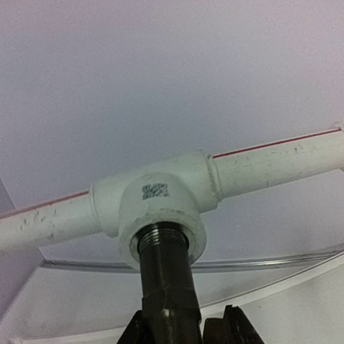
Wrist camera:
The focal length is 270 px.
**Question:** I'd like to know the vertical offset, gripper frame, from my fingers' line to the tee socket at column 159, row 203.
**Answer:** About 3.2 cm up.

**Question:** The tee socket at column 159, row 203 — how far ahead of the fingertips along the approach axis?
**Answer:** About 3.4 cm, forward only.

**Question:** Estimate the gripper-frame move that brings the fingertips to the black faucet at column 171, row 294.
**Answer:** 0.8 cm to the left, 1.9 cm up and 0.3 cm back in the hand's frame.

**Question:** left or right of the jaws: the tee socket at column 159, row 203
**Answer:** It's left for the tee socket at column 159, row 203.

